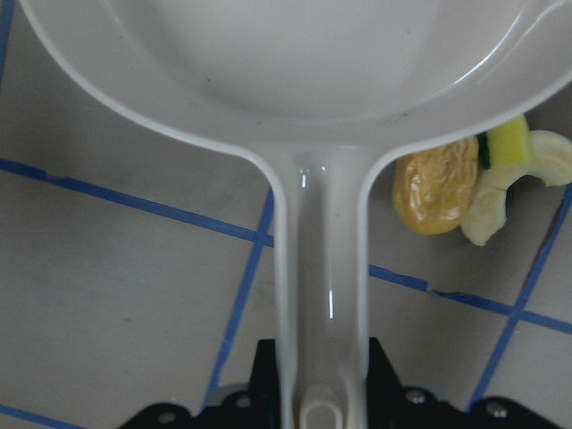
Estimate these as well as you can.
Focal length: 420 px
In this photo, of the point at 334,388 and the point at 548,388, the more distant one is the point at 548,388.
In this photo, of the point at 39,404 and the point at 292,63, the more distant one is the point at 39,404.
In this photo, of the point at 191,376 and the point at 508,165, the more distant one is the point at 191,376.
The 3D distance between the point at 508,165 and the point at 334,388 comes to 25.1 cm.
